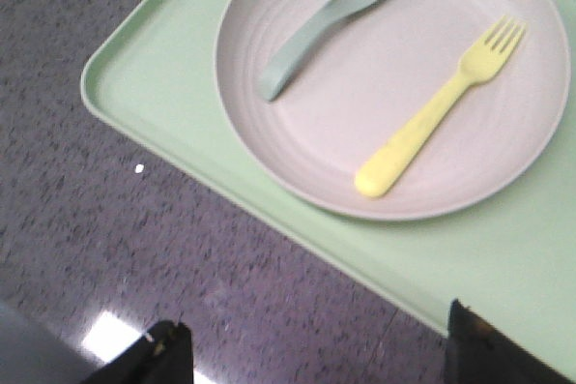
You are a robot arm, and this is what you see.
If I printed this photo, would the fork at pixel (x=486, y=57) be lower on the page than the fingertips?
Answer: No.
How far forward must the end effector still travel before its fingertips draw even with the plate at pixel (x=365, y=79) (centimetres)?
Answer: 24.9 centimetres more.
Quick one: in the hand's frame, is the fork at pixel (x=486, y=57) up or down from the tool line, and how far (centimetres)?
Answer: It's 6.0 centimetres up in the gripper's frame.
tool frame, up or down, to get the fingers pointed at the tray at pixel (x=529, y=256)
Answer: Shift down.
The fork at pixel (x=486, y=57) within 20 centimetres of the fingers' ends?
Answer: No
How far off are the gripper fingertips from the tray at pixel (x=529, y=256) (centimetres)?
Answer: My estimate: 21.8 centimetres.
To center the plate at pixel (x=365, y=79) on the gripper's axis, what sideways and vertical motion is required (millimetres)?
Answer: It's 37 millimetres right and 46 millimetres up.
